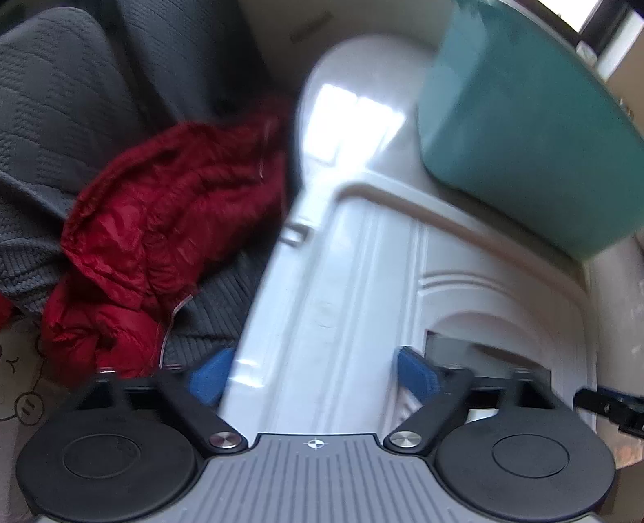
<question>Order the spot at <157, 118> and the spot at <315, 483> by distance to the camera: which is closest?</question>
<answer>The spot at <315, 483></answer>
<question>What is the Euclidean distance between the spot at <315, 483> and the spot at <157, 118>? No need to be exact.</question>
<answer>Roughly 61 cm</answer>
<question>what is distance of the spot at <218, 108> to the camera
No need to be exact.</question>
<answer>Roughly 63 cm</answer>
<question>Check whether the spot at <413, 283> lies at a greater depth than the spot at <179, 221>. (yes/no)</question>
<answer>No</answer>
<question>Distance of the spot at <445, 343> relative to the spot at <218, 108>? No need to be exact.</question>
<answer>Roughly 69 cm</answer>
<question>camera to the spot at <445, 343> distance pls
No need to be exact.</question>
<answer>Roughly 17 cm</answer>
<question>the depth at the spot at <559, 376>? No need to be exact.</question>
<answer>Roughly 18 cm</answer>
